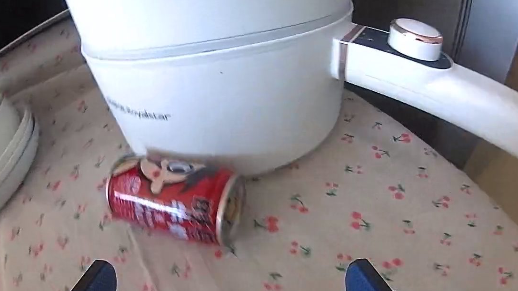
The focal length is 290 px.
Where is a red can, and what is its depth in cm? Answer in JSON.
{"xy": [194, 202], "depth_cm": 16.0}
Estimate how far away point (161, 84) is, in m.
0.160
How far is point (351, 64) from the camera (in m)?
0.164
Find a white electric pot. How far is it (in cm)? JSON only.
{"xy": [223, 43], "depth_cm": 14.0}
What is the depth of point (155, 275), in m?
0.181
